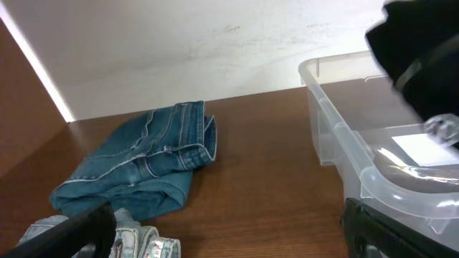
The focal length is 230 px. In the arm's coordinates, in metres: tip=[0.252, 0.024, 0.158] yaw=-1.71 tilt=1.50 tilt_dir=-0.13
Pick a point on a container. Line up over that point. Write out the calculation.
Container: at (373, 182)
Where the gripper would land: below the image
Offset right in the image ≈ 0.078 m
Offset up in the image ≈ 0.033 m
Image right, in the arm's axes = (cos(yaw), sin(yaw)) = (cos(-1.71), sin(-1.71)) = (-0.139, -0.990)
Image up, in the arm's axes = (-sin(yaw), cos(yaw)) = (0.990, -0.139)
Move = offset right × image right + offset up × image up = 0.078 × (-0.139, -0.990) + 0.033 × (0.990, -0.139) = (0.022, -0.082) m
Goal = tip + move = (0.252, 0.024) + (0.022, -0.082) = (0.274, -0.058) m
Length of the move = √(0.022² + (-0.082)²) = 0.085 m
Lined up already (within 0.02 m)? 0.085 ≥ 0.02, so no
